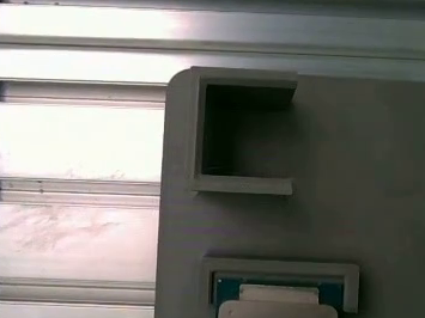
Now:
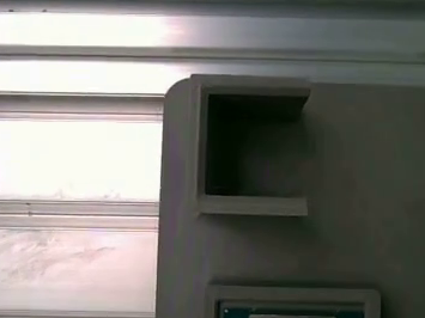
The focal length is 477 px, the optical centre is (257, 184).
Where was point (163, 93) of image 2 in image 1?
[166, 82]
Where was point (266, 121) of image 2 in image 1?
[260, 109]
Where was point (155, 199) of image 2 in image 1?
[156, 179]
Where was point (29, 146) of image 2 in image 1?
[42, 129]
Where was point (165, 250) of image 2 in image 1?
[166, 226]
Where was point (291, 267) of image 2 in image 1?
[280, 243]
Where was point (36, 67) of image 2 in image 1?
[49, 56]
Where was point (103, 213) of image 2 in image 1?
[109, 191]
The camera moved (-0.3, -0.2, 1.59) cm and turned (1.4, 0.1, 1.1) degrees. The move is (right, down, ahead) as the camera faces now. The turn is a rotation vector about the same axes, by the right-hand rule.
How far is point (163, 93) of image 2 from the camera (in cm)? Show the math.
Same point in image 1: (166, 82)
Lens distortion: small
With the camera's turn undone = (166, 82) rotated by (-1.4, -0.1, -1.1) degrees = (164, 96)
Parallax in y = 96 - 93 = 3 px, too small to triangulate
Depth by eye ≈ 17.6 cm
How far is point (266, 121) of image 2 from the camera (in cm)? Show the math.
Same point in image 1: (260, 109)
Lens distortion: small
With the camera's turn undone = (260, 109) rotated by (-1.4, -0.1, -1.1) degrees = (258, 121)
Parallax in x = 258 - 266 = -8 px, too small to triangulate
Depth by eye ≈ 16.7 cm
